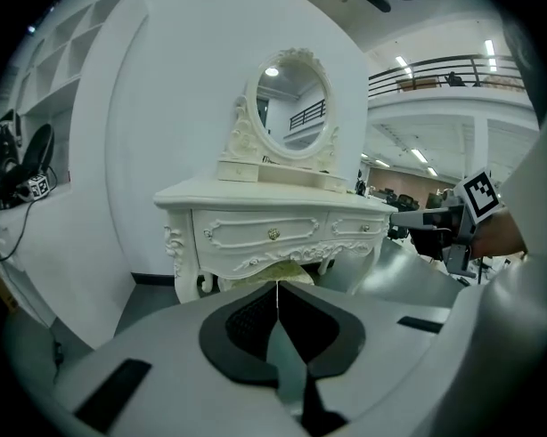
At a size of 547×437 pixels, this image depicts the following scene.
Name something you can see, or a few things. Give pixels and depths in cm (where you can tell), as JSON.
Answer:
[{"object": "oval mirror", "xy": [292, 101]}, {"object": "stool", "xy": [270, 272], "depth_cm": 52.2}]

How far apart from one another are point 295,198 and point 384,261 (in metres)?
1.875

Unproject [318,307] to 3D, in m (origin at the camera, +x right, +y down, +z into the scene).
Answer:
(0.026, 0.052, 0.068)

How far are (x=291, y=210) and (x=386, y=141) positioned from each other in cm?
445.7

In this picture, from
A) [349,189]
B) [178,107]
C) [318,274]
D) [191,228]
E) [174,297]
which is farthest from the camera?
[318,274]

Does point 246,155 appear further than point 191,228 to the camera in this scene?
Yes

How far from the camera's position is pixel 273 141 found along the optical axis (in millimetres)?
616

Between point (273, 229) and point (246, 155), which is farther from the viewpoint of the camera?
point (246, 155)

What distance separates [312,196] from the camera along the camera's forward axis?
436 mm

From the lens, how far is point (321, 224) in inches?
16.81

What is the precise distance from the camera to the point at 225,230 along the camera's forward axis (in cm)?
30.1

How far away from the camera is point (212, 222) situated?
289mm

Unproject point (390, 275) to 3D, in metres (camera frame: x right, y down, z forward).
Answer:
(1.310, 0.642, 1.159)

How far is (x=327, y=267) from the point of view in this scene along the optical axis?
1169 mm

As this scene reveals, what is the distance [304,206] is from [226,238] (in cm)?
21.9

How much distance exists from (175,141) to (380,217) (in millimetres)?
991

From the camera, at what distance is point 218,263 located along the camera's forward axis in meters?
0.338

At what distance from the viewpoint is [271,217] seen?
1.100ft
